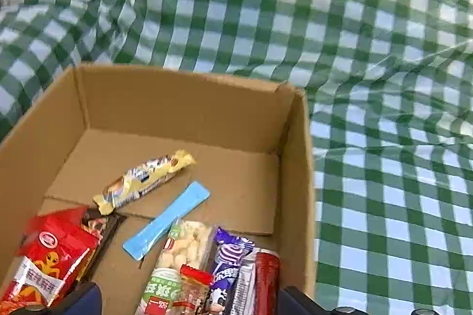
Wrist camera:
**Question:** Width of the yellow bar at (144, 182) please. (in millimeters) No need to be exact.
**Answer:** Approximately 33 mm.

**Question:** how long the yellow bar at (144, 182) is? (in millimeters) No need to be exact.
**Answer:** Approximately 121 mm.

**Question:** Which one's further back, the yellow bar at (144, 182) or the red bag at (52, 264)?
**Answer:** The yellow bar.

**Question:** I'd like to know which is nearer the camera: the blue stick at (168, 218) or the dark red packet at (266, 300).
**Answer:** The dark red packet.

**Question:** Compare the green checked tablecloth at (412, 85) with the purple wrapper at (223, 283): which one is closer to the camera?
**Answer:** The purple wrapper.

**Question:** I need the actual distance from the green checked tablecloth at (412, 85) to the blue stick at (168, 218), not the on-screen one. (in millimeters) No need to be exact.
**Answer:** Approximately 495 mm.

